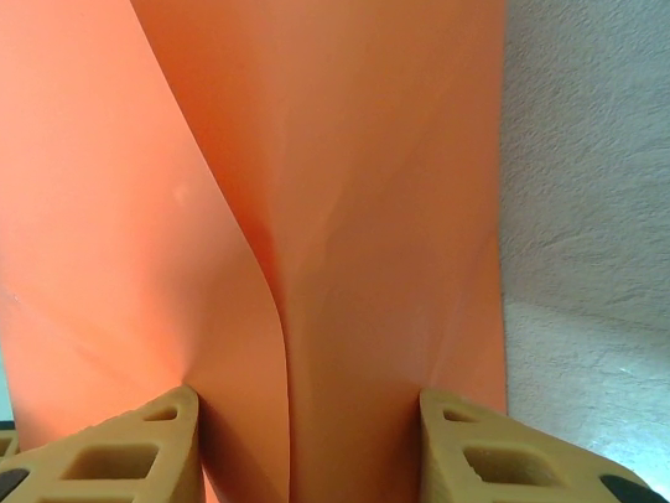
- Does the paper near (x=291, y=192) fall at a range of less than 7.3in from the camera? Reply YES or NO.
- YES
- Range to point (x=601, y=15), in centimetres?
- Roughly 9.6cm.
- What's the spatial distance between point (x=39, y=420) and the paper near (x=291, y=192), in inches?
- That's roughly 5.4in.
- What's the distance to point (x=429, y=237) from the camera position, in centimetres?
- Estimated at 9.2cm.
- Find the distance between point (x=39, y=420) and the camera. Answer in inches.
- 6.1in, roughly.
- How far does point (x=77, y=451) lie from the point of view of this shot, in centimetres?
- The depth is 6.8cm.
